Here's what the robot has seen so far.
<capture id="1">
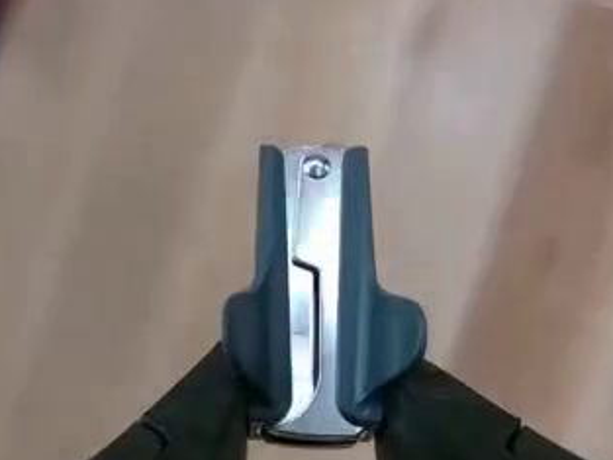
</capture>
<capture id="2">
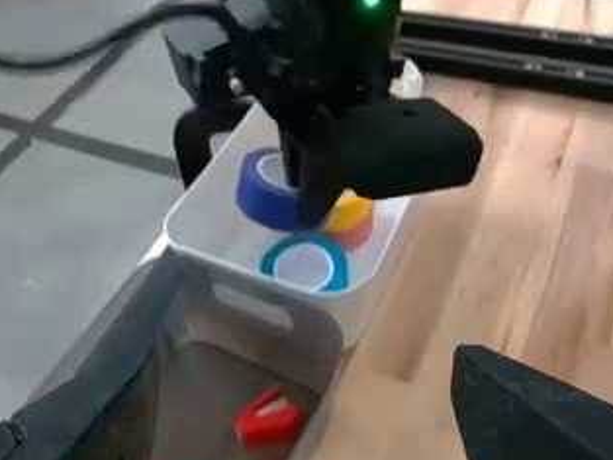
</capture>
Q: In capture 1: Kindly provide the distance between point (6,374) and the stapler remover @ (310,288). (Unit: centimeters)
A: about 16.2 centimetres
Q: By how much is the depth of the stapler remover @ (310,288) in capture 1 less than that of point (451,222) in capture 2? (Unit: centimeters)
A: 42.7 centimetres
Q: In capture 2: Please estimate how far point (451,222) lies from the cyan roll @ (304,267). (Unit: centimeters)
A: about 13.3 centimetres
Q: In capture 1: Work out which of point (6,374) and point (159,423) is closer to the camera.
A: point (159,423)
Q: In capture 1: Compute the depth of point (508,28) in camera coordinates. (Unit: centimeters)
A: about 22.7 centimetres
